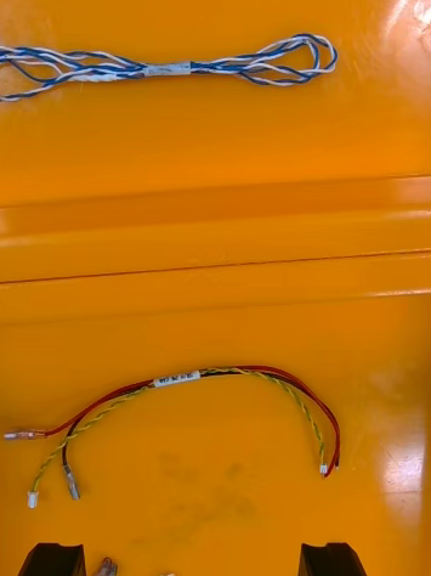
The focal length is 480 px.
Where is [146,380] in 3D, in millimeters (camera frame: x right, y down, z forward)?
(-35, 47, 240)

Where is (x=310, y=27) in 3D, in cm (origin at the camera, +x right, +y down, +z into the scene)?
(3.8, -10.5, 20.4)

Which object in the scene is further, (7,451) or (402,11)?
(7,451)

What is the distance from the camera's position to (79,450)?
0.25 m

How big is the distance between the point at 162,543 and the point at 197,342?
13.0 centimetres

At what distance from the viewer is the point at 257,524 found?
10.61 inches

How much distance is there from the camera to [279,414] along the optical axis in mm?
250

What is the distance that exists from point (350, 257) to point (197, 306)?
2.13 inches

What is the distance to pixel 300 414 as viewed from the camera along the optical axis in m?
0.25

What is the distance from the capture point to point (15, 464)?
24.9 cm

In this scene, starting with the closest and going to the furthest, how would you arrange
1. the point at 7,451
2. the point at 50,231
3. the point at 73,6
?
the point at 50,231 → the point at 73,6 → the point at 7,451

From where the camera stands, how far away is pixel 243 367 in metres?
0.24

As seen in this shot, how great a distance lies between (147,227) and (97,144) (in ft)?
0.24

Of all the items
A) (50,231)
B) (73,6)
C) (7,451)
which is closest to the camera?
(50,231)

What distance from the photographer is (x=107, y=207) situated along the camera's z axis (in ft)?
0.65

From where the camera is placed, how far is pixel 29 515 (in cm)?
25.9

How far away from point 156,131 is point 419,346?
165 mm

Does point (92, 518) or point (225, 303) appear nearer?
point (225, 303)

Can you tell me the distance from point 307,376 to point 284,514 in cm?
8.9

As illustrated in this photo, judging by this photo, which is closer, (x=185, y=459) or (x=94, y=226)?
(x=94, y=226)

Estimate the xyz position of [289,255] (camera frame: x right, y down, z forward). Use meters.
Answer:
(0.024, -0.010, 0.162)

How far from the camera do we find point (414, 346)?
9.64 inches

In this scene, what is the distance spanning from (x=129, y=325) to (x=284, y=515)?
5.69 inches
